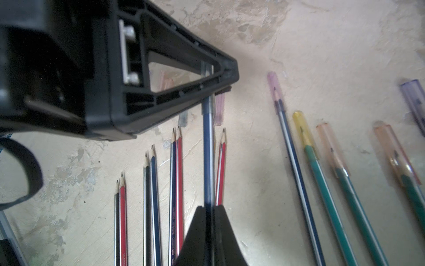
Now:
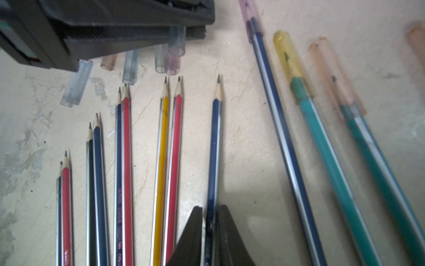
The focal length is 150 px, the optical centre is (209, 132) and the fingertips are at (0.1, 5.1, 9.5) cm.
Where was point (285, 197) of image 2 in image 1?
[300, 223]
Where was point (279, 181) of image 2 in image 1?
[296, 212]
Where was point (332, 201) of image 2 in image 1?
[330, 228]
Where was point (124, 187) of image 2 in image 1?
[178, 207]
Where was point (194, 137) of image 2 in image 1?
[234, 174]
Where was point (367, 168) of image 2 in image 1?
[351, 209]
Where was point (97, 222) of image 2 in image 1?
[153, 233]
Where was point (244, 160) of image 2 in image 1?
[271, 195]
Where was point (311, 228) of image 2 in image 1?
[317, 245]
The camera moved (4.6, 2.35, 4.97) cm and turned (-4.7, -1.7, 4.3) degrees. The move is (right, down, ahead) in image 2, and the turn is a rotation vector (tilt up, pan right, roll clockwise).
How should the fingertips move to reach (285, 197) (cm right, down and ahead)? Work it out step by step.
In image 1: (300, 223)
Lens distortion: small
With the camera's turn undone = (300, 223) rotated by (4.7, 1.7, -4.3) degrees = (308, 202)
Parallax in x = 308 - 285 = 23 px
Pixels from centre = 308 - 209 = 99 px
Depth = (focal length * move right - pixels from centre * move ahead) / parallax = (150 * 4.6 - 99 * 4.97) / 23 = (690 - 492.03) / 23 = 197.97 / 23 = 8.6 cm
Right of the camera ~ 4.4 cm
Down from the camera ~ 3.5 cm
Offset = (right, down, depth) - fingertips = (4.4, 3.5, 8.6) - (0.1, 5.1, 9.5) = (4.3, -1.6, -0.9) cm
Would the fingertips close on that exact spot? no
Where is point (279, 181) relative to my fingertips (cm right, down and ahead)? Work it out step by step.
In image 1: (296, 212)
Lens distortion: small
With the camera's turn undone = (296, 212) rotated by (4.7, 1.7, -4.3) degrees = (304, 191)
Parallax in x = 304 - 279 = 25 px
Pixels from centre = 304 - 209 = 95 px
Depth = (focal length * move right - pixels from centre * move ahead) / parallax = (150 * 4.6 - 95 * 4.97) / 25 = (690 - 472.15) / 25 = 217.85 / 25 = 8.7 cm
Right of the camera ~ 4.1 cm
Down from the camera ~ 2.7 cm
Offset = (right, down, depth) - fingertips = (4.1, 2.7, 8.7) - (0.1, 5.1, 9.5) = (4.0, -2.4, -0.8) cm
Would the fingertips close on that exact spot? no
